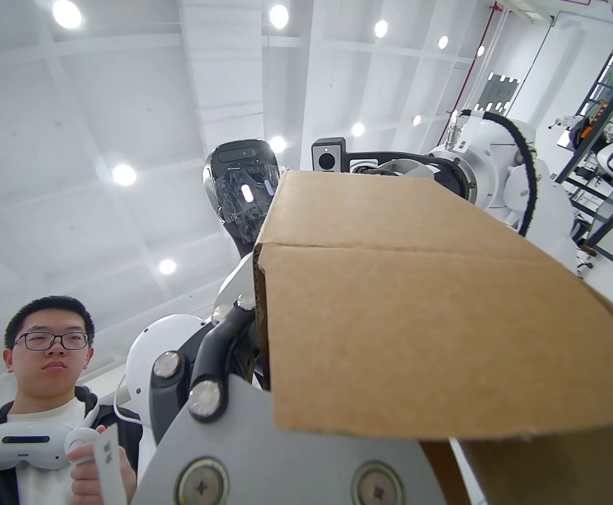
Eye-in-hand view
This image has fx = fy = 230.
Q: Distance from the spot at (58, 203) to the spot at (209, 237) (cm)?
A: It comes to 216.3 centimetres.
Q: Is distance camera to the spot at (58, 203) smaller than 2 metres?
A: No.
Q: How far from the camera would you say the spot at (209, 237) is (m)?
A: It's about 4.386 metres away.
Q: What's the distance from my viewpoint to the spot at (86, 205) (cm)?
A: 329.5 centimetres, roughly.
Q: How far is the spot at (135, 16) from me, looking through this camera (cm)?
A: It's roughly 261.0 centimetres from the lens.
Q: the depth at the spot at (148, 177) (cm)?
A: The camera is 355.3 centimetres from the spot at (148, 177).
